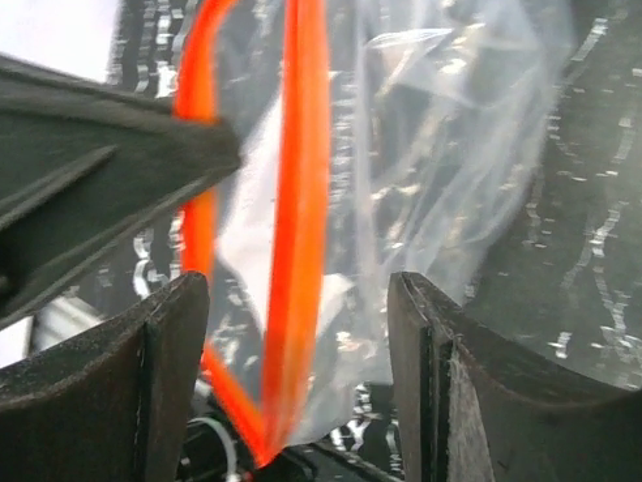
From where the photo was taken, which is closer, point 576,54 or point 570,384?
point 570,384

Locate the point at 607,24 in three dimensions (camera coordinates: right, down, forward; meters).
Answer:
(0.169, -0.128, 0.325)

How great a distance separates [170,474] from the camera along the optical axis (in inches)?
4.48

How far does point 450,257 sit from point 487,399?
0.322m

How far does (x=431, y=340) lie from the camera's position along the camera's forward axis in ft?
0.315

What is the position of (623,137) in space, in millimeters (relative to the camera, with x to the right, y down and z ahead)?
(174, -60, 320)

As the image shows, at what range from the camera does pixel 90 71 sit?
61.7 centimetres

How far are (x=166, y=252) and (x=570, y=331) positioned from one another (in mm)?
366

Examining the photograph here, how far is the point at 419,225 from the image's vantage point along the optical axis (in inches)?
15.48

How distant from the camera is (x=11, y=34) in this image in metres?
0.551

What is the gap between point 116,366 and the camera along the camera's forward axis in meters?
0.085

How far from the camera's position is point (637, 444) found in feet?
0.134

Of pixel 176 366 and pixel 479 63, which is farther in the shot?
pixel 479 63

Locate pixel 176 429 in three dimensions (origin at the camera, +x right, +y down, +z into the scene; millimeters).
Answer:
(-29, 38, 117)

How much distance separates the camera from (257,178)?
0.477 meters

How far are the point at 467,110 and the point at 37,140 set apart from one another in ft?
0.967

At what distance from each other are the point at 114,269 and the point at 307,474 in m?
0.293

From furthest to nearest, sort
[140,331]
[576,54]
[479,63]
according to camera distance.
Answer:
[479,63]
[576,54]
[140,331]

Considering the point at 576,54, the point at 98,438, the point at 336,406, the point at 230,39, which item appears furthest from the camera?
the point at 230,39

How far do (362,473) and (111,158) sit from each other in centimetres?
34.7

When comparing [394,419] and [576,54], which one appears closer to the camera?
[576,54]

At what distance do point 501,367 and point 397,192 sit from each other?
0.324 m

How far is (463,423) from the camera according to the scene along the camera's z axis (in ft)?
0.243
